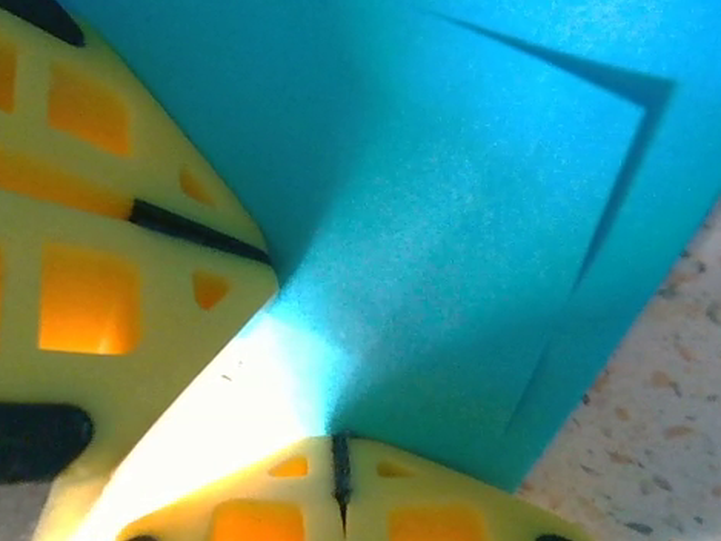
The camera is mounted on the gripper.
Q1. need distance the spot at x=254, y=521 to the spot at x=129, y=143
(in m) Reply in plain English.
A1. I'd say 0.048 m.

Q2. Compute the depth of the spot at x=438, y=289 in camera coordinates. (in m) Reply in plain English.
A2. Roughly 0.069 m.

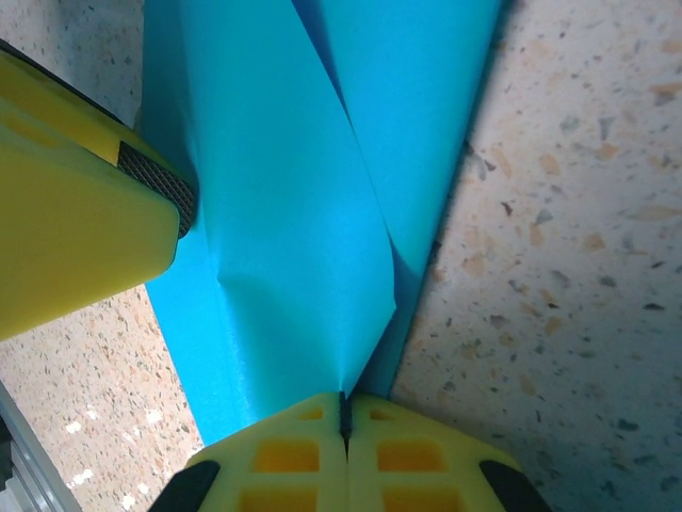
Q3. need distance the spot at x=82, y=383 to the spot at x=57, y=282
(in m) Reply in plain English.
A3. I'd say 0.156 m.

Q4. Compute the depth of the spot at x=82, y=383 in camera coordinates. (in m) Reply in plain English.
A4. Roughly 0.192 m.

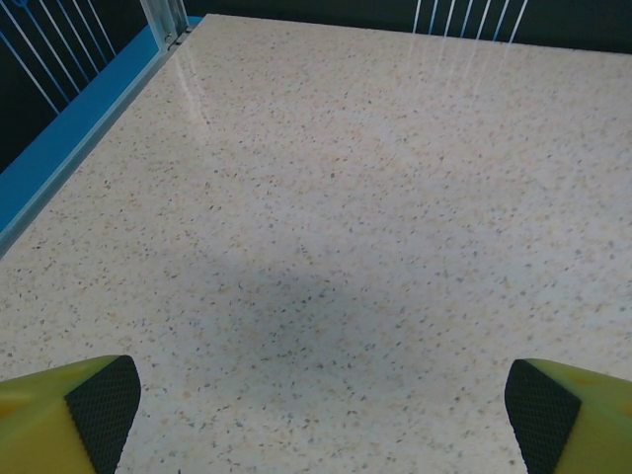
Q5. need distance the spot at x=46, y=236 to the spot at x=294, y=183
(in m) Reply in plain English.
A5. I'd say 0.198 m.

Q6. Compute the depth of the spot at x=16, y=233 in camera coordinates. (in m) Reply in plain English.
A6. Roughly 0.307 m.

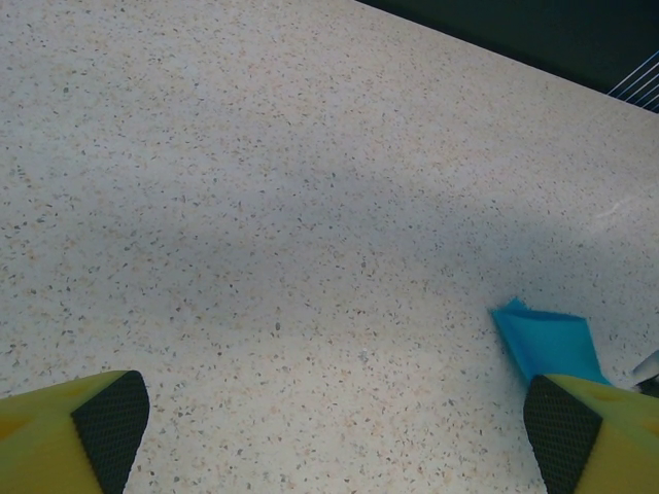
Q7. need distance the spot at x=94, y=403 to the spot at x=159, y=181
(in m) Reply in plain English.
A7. I'd say 0.239 m.

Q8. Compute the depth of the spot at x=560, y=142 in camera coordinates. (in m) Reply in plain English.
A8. Roughly 0.491 m.

